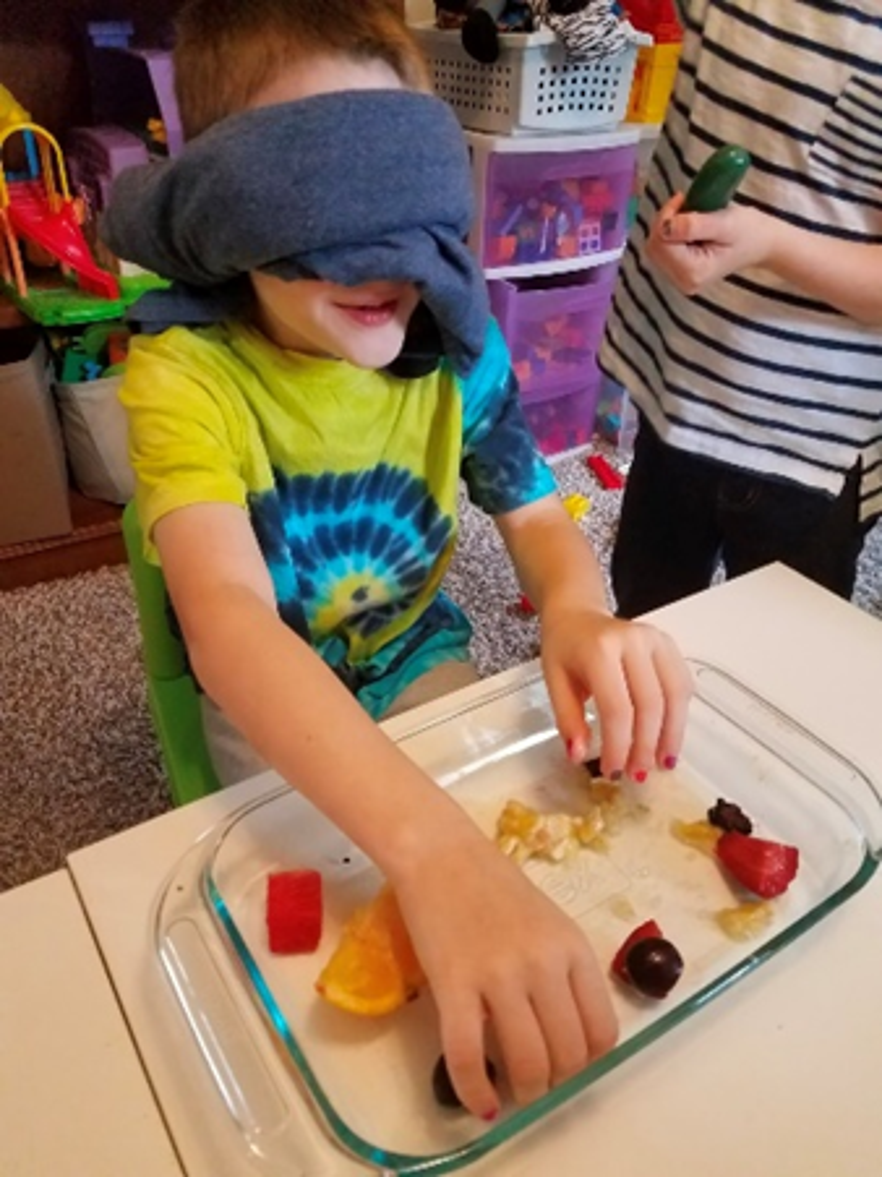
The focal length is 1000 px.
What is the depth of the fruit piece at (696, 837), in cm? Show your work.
Edges: (672, 823), (717, 843)
Real span: about 2.3 cm
Span in pixels = sqrt((717 - 672)^2 + (843 - 823)^2) = 49 px
Depth = focal length * real span / span in pixels = 1000 * 2.3 / 49 = 46.9 cm
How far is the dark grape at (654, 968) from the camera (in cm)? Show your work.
Edges: (654, 936), (654, 999)
Real span: about 2.5 cm
Span in pixels = 999 - 936 = 63 px
Depth = focal length * real span / span in pixels = 1000 * 2.5 / 63 = 39.7 cm
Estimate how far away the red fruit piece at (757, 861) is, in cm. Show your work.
Edges: (716, 852), (797, 873)
Real span: about 3.8 cm
Span in pixels = sqrt((797 - 716)^2 + (873 - 852)^2) = 84 px
Depth = focal length * real span / span in pixels = 1000 * 3.8 / 84 = 45.2 cm
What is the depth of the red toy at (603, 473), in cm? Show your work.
Edges: (587, 456), (621, 489)
Real span: about 8.3 cm
Span in pixels = sqrt((621 - 587)^2 + (489 - 456)^2) = 47 px
Depth = focal length * real span / span in pixels = 1000 * 8.3 / 47 = 176.6 cm
